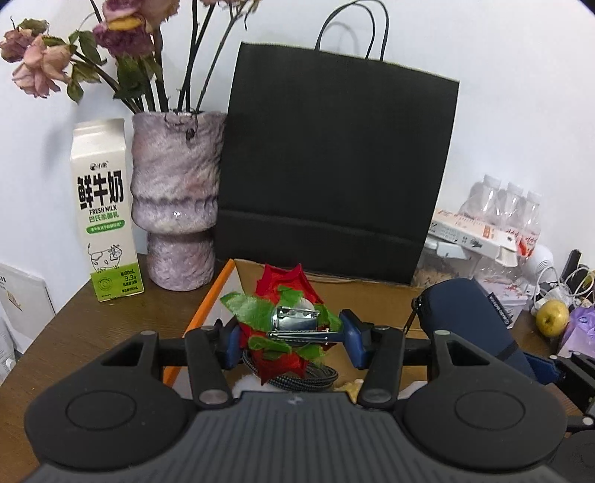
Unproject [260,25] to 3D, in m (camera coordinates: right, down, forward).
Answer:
(-0.052, -0.320, 0.303)

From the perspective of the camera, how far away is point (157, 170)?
0.900ft

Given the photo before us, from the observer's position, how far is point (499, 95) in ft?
1.049

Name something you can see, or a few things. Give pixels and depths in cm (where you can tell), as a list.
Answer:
- milk carton (106,212): 27.0 cm
- open orange-edged cardboard box (216,294)
- pouch (469,316): 14.3 cm
- red fabric flower brooch (285,327): 12.2 cm
- black paper bag (335,167): 28.9 cm

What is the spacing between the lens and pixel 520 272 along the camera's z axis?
0.403m

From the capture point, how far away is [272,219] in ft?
1.032

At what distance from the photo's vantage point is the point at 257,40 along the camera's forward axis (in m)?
0.314

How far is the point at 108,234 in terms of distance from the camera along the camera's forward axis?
0.281 meters

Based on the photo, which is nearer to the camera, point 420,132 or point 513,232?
point 420,132

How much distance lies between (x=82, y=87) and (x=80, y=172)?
0.270 meters

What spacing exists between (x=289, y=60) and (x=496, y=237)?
337 mm

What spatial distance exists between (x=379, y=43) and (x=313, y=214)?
27.9 centimetres

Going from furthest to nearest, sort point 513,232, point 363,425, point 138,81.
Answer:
point 513,232 > point 138,81 > point 363,425

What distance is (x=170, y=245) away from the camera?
0.330m

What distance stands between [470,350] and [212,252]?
1.134 feet

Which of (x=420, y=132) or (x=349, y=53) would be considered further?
(x=349, y=53)

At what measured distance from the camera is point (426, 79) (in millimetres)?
233

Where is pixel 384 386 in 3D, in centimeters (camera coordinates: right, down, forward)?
(2.3, 3.7, 6.4)
